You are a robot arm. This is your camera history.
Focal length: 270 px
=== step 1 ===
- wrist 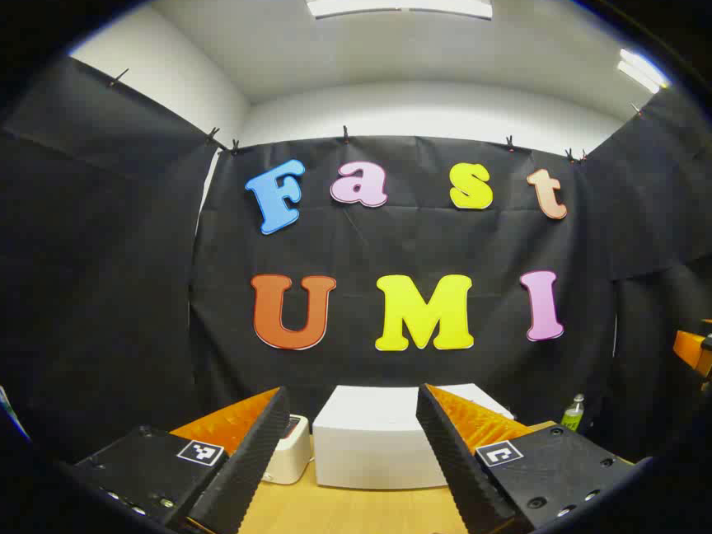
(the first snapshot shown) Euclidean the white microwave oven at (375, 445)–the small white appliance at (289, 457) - 19 cm
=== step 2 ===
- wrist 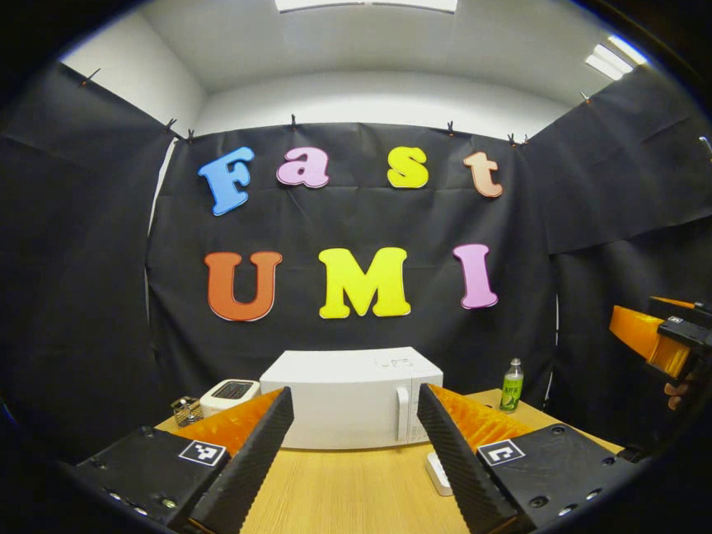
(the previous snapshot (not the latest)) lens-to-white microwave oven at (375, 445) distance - 38 cm
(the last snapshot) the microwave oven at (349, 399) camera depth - 48 cm
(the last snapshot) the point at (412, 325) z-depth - 94 cm
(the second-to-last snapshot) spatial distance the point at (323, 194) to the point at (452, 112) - 136 cm
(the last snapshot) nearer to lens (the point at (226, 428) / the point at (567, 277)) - the point at (226, 428)
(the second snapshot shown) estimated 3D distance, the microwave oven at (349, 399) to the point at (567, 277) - 108 cm
